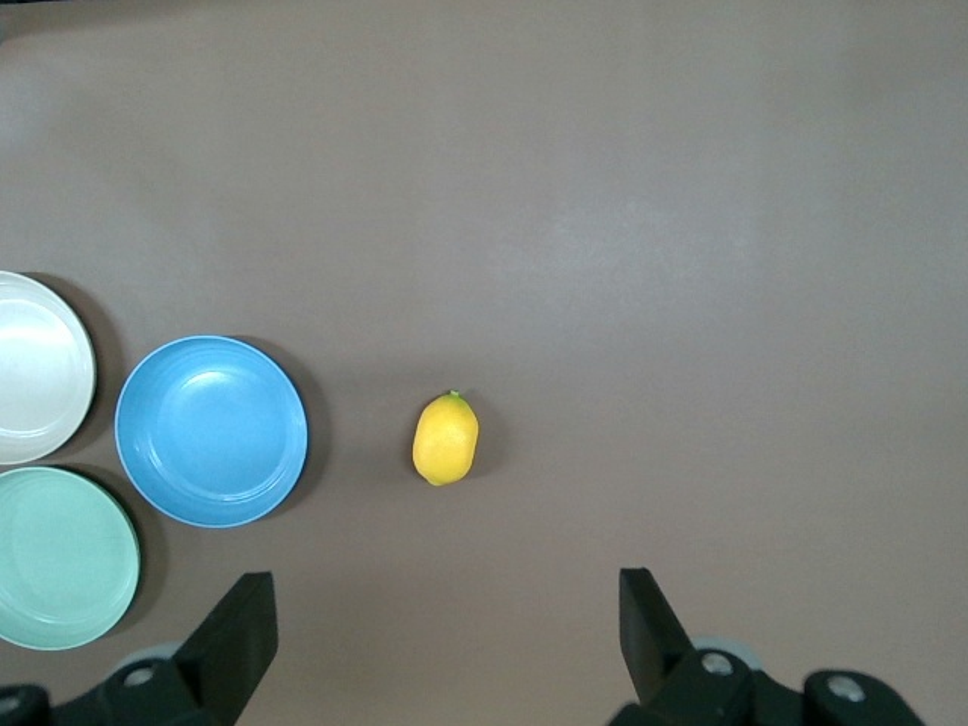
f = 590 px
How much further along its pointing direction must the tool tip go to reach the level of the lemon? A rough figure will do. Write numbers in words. Fifteen inches.
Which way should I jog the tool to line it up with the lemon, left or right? Left.
